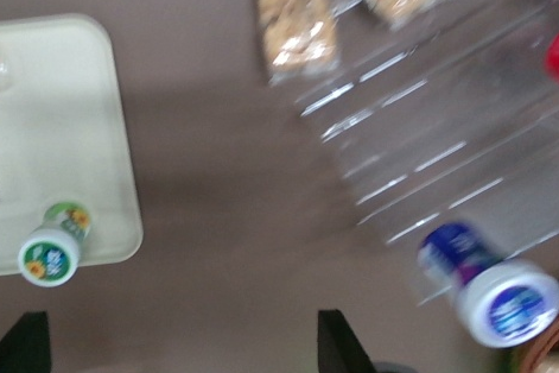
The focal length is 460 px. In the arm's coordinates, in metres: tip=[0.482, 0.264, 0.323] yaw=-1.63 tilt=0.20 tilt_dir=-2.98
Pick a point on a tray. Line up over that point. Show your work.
Tray: at (49, 133)
Spot straight below the gripper: (192, 105)
Offset right in the image ≈ -0.150 m
Offset up in the image ≈ -0.024 m
Image right, in the arm's axes = (cos(yaw), sin(yaw)) = (cos(-1.63), sin(-1.63)) = (-0.059, -0.998)
Image up, in the arm's axes = (-sin(yaw), cos(yaw)) = (0.998, -0.059)
Move = offset right · image right + offset up · image up = -0.150 · (-0.059, -0.998) + (-0.024) · (0.998, -0.059) = (-0.015, 0.151) m
Target = tip + move = (0.482, 0.264) + (-0.015, 0.151) = (0.467, 0.415) m
Length of the move = √((-0.015)² + 0.151²) = 0.152 m
Lined up to begin with (within 0.02 m)? 0.152 ≥ 0.02, so no
